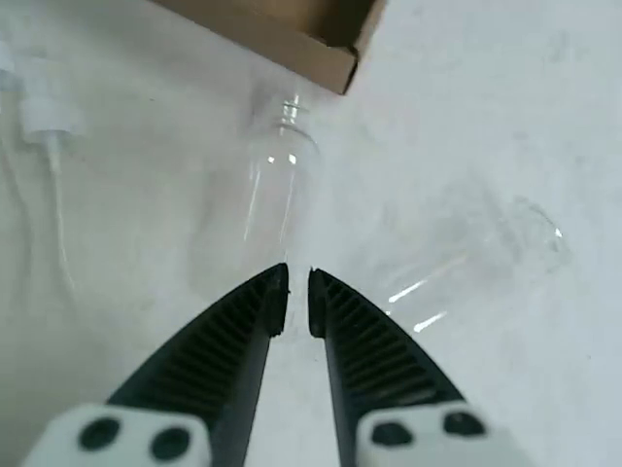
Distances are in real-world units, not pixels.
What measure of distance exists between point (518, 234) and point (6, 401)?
10.87 inches

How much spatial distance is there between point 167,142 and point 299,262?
92mm

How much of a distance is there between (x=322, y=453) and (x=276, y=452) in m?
0.023

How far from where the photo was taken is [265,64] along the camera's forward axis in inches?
9.26

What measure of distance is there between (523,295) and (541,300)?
0.011m

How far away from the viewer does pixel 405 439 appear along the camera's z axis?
0.074 meters

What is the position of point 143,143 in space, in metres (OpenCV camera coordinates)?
(-0.091, -0.047, 0.227)

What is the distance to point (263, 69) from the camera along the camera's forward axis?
0.235m

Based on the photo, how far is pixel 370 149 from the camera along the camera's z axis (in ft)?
0.775

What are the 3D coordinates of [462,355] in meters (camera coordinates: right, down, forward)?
(0.075, 0.065, 0.233)

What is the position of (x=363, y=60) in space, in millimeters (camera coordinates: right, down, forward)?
(24, -94, 240)

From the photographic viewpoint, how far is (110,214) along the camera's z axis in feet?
0.733

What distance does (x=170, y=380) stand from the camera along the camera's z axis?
0.088 meters

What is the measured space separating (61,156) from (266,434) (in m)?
0.175

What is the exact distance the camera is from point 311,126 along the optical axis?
234 millimetres

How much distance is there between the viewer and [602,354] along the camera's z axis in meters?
0.239

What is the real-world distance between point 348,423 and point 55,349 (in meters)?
0.192

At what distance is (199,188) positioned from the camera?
0.228 metres
